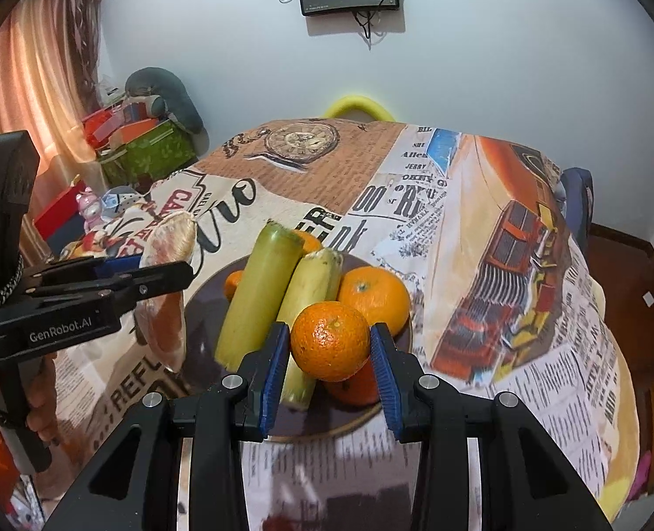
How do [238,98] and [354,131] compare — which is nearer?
[354,131]

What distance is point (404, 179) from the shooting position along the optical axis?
1.158 ft

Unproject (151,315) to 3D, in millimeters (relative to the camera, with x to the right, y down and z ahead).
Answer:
(-113, 32, 145)

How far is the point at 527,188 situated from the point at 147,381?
0.51 m

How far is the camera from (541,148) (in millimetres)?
873

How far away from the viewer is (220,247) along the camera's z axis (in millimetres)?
315

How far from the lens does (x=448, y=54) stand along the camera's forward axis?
0.76 m

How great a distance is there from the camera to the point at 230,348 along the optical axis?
0.572 ft

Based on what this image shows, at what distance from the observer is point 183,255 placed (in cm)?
15.6

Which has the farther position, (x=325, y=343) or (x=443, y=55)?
(x=443, y=55)

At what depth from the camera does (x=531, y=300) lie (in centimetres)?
20.5

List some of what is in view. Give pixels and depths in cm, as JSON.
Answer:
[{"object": "mandarin", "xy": [330, 341], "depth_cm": 10.5}, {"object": "orange", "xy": [374, 297], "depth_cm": 18.8}, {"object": "pomelo segment", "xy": [171, 242], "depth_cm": 15.7}, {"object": "plate", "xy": [203, 307], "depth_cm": 22.8}]

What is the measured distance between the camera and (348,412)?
15.8 centimetres

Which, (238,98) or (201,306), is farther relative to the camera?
(238,98)

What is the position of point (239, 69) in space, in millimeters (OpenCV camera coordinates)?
(-434, -970, 1027)

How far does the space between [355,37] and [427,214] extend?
102.5cm

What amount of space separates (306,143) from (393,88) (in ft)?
2.65

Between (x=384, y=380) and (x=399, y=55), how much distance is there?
1204mm
